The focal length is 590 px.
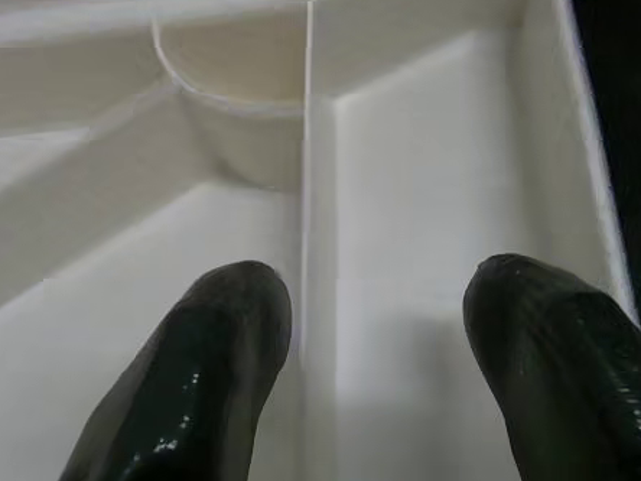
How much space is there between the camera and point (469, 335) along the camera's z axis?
10.1 centimetres

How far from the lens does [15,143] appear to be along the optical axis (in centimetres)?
18.0

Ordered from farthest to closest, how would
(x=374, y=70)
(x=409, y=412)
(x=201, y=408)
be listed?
1. (x=374, y=70)
2. (x=409, y=412)
3. (x=201, y=408)

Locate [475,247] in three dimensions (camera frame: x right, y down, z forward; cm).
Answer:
(3.4, 0.2, 12.9)

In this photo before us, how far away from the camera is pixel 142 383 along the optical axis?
62 mm

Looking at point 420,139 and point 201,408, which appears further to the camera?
point 420,139

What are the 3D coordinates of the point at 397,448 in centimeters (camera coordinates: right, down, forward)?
(1.6, 4.2, 11.7)

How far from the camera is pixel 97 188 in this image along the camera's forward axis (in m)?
0.153

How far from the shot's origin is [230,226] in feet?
0.532

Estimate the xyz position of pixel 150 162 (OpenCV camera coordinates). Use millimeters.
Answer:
(-44, -20, 153)

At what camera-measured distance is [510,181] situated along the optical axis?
0.463 ft

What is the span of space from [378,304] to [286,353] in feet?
0.098

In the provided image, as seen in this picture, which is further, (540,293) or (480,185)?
(480,185)

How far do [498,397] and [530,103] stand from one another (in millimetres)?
85

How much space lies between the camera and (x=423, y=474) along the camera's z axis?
0.113m

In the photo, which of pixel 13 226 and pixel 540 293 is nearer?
pixel 540 293

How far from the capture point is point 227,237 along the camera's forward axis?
0.160 metres

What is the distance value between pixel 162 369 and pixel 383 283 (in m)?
0.072

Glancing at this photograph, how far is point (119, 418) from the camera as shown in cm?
5.9

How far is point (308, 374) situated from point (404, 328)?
2.2cm

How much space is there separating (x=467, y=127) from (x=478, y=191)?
1.9 centimetres

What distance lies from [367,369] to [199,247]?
0.064 m

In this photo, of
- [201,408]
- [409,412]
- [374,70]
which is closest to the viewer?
[201,408]
